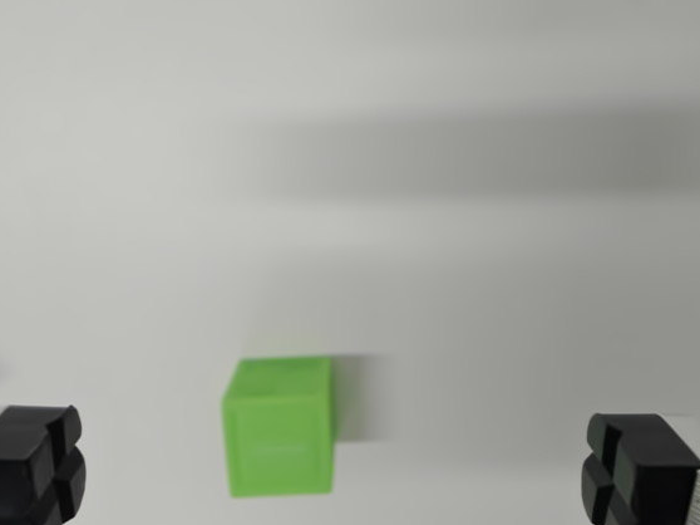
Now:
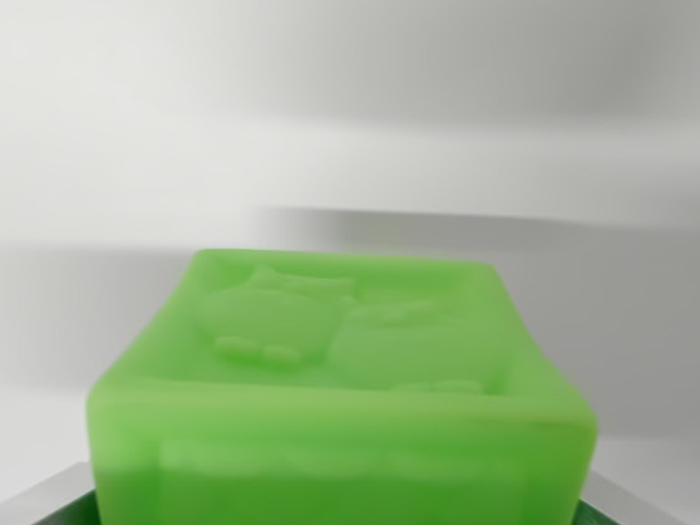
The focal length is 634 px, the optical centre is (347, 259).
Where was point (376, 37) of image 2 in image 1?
[284, 289]
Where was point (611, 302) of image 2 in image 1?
[394, 378]
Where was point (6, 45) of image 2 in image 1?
[146, 305]
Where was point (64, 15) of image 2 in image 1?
[167, 293]
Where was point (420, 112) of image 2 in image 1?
[305, 313]
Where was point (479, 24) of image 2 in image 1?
[322, 281]
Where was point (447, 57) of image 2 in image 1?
[311, 293]
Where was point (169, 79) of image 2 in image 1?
[208, 311]
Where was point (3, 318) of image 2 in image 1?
[147, 407]
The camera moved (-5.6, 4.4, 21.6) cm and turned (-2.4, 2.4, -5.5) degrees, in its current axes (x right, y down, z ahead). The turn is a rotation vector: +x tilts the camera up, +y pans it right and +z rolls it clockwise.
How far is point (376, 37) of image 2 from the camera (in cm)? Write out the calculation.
Match in image 1: (284, 289)
Lens distortion: small
Without the rotation = (284, 289) rotated by (2.4, -2.4, 5.5) degrees = (256, 255)
Parallax in y = 255 − 37 = 218 px
Pixels from centre = 255 − 259 = -4 px
Depth = (focal length × move down − pixels from centre × move ahead) / parallax = (634 × 4.4 − (-4) × 21.6) / 218 = (2789.6 − (-86.4)) / 218 = 2876 / 218 = 13.2 cm
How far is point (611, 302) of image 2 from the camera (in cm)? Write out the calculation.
Match in image 1: (394, 378)
Lens distortion: small
Without the rotation = (394, 378) rotated by (2.4, -2.4, 5.5) degrees = (357, 353)
Parallax in x = 357 − 611 = -254 px
Pixels from centre = 357 − 347 = 10 px
Depth = (focal length × move right − pixels from centre × move ahead) / parallax = (634 × (-5.6) − 10 × 21.6) / (-254) = (-3550.4 − 216) / (-254) = -3766.4 / (-254) = 14.8 cm
